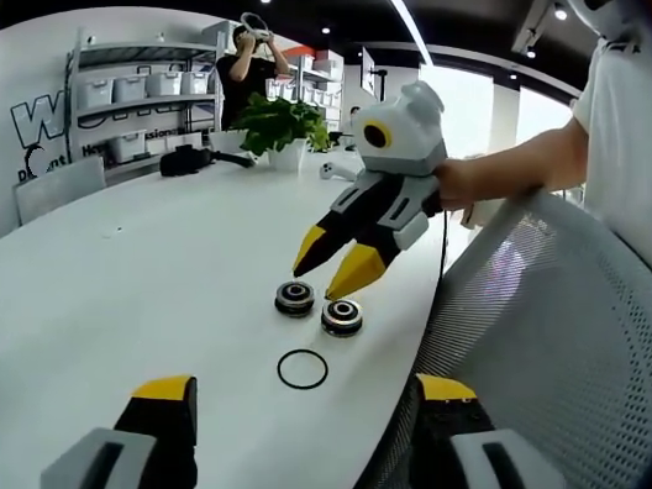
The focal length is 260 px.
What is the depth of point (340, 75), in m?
4.119
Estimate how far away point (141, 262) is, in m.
0.348
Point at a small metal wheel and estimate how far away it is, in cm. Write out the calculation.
Pixel: (294, 300)
Edge pixels: (275, 299), (314, 299)
Apparent size = 314 - 275 = 39 px
Physical size ≈ 4.0 cm
Depth = focal length * physical size / apparent size = 260 * 4.0 / 39 = 26.7 cm
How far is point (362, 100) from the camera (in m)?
4.893
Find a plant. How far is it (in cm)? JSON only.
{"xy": [277, 121], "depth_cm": 79.7}
